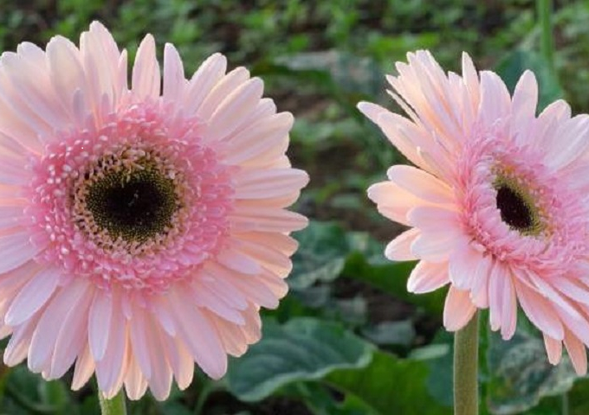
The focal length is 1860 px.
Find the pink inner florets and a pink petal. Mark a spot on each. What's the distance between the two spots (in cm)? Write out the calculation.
Pink inner florets: pixel (130, 155), depth ≈ 55.0 cm
Pink petal: pixel (269, 183), depth ≈ 53.5 cm
Gap across the image ≈ 4.2 cm
Depth gap = 55.0 - 53.5 = 1.5 cm
Distance = √(gap across the image² + depth gap²) = √(4.2² + 1.5²) = 4.5 cm
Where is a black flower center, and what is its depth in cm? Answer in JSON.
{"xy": [132, 203], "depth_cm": 56.0}
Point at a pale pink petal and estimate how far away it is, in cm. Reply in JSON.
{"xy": [53, 324], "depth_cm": 52.4}
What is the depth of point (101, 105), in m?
0.534
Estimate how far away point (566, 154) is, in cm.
57.1
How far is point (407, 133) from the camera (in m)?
0.537
